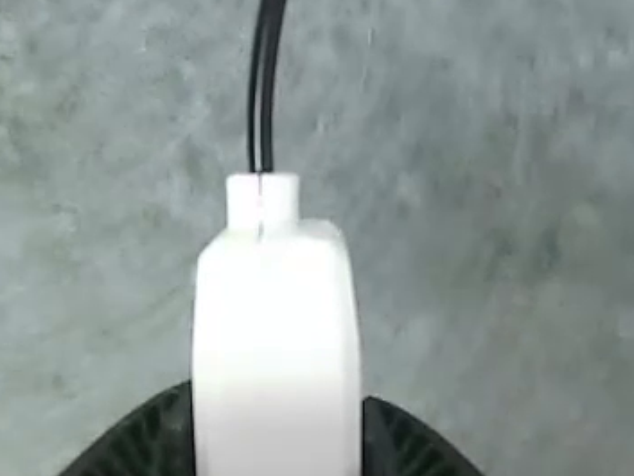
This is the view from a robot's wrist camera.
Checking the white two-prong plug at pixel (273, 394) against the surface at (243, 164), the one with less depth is the white two-prong plug at pixel (273, 394).
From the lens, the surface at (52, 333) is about 19.4 cm away.
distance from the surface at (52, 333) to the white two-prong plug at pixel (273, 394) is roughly 9.6 cm
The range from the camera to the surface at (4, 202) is 18.9 cm.
